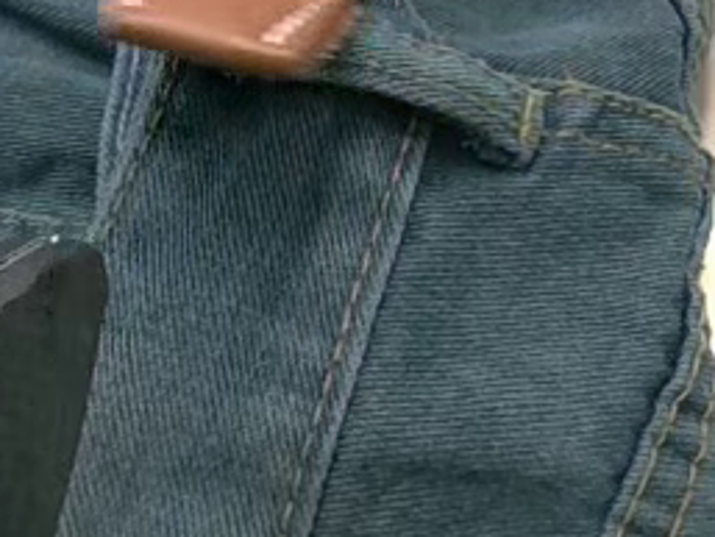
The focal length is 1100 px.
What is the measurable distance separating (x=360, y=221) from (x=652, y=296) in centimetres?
4.8

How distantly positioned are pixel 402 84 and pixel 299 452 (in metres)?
0.06

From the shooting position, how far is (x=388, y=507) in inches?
6.17

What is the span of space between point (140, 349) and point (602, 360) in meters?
0.07

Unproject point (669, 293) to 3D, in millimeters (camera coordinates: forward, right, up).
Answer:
(172, 50, -4)

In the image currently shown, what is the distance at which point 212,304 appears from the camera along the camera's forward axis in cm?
16.5

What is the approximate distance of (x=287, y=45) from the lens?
0.531 ft

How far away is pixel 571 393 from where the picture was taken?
0.16 meters

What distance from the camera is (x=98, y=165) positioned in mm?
176

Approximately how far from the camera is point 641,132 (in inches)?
7.06

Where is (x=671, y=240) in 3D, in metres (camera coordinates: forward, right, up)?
(0.175, 0.051, 0.005)

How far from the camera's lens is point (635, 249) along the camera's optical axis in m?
0.17

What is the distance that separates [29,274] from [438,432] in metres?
0.09

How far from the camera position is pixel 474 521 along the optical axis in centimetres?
15.8

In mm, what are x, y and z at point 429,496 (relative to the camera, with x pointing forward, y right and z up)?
(158, 11, -33)

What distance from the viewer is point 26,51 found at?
0.639 feet

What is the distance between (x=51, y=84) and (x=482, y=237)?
0.08 meters
